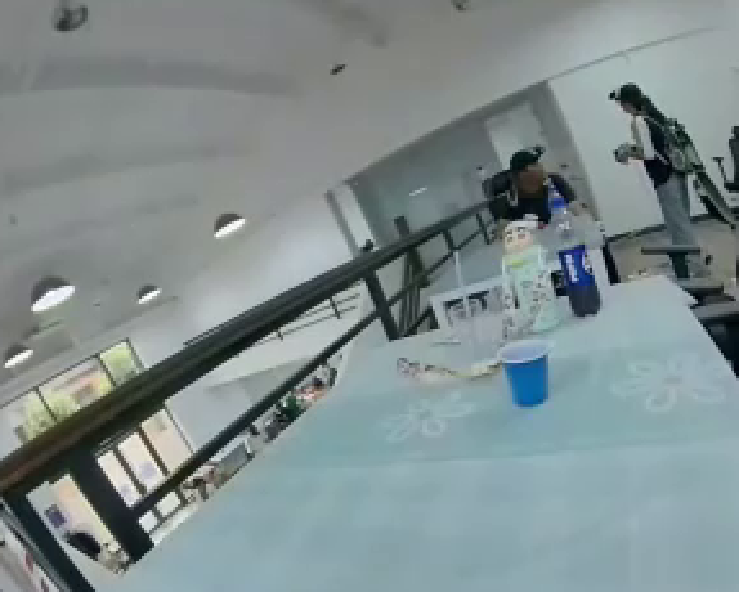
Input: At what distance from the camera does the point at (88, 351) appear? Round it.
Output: 5.27 metres.
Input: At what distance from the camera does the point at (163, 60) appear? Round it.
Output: 3.71 metres.
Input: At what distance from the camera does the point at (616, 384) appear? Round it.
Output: 0.54 metres.
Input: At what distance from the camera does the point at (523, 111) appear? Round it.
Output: 5.56 metres.
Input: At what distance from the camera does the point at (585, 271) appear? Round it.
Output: 0.81 metres.
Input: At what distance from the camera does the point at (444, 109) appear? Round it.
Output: 5.64 metres.
